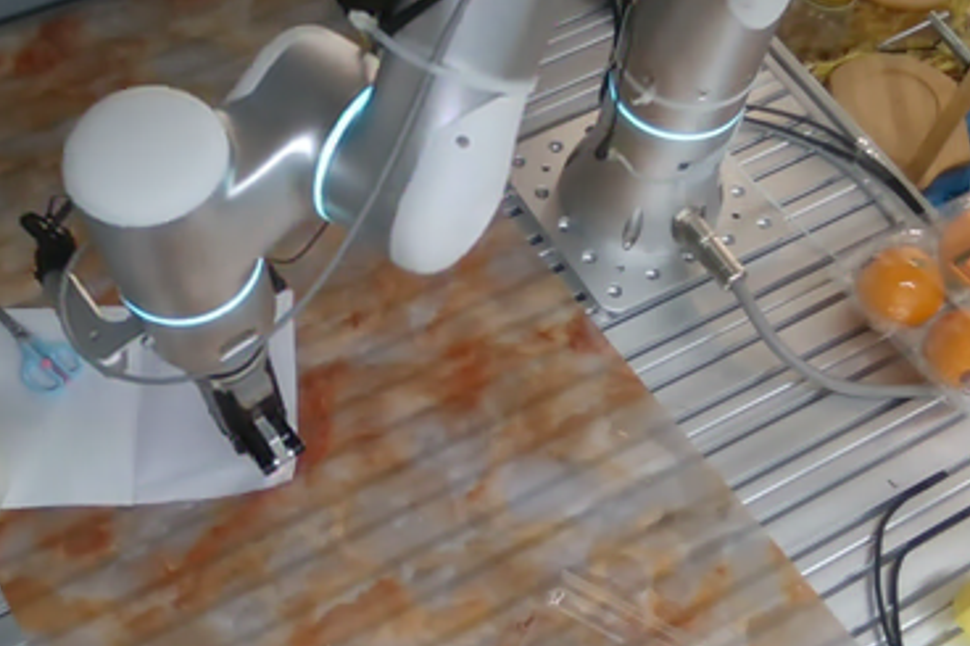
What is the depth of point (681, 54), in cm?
100.2
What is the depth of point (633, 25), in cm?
103.2
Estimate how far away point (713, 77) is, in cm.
101.7
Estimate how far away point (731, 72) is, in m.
1.015
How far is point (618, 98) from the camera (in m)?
1.095
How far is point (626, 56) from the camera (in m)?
1.058
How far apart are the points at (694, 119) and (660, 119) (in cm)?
2.9
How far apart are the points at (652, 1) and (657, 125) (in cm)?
11.6
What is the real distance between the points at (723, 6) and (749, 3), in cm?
2.0
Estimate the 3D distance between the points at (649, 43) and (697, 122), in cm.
8.9
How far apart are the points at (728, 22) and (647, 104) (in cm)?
11.8
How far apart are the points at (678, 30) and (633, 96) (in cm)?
9.1
